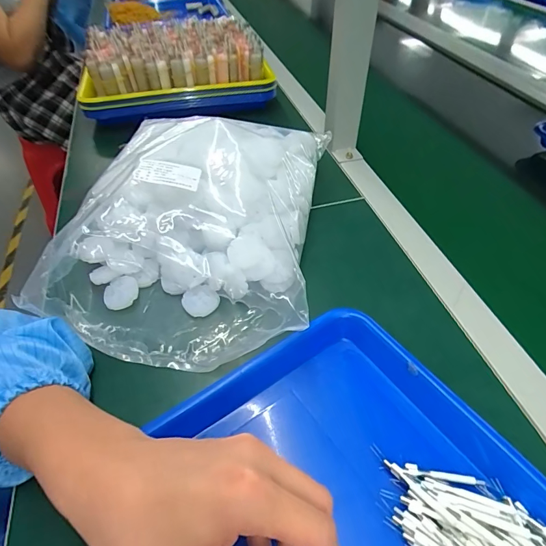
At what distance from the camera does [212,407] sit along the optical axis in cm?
29.6

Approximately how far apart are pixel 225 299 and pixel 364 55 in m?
0.364

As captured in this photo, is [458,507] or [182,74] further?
[182,74]

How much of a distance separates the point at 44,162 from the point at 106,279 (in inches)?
44.68

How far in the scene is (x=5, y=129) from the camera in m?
1.140

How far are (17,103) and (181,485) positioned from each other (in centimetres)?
130.8

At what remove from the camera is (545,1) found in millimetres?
1161

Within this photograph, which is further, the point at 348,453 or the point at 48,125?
the point at 48,125

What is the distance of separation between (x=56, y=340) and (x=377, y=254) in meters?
0.335

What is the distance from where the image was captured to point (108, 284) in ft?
1.309

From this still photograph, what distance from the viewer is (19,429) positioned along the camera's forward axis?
23.2cm

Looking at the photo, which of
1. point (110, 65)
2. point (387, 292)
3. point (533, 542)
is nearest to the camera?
point (533, 542)

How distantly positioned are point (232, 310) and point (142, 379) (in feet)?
0.339

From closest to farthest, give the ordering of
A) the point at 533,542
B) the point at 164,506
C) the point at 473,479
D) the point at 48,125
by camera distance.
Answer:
1. the point at 164,506
2. the point at 533,542
3. the point at 473,479
4. the point at 48,125

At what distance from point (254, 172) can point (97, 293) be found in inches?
8.47

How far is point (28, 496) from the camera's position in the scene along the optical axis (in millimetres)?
273

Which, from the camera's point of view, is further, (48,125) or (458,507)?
(48,125)

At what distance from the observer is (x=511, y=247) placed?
0.740m

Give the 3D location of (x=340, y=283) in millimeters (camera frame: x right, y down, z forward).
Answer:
(72, 11, 402)

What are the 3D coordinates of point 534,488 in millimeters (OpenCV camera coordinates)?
(177, 146, 254)

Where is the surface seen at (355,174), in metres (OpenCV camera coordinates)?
(0.122, -0.145, 0.552)

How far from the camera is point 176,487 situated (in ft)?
0.600

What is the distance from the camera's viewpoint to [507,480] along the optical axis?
0.266 metres
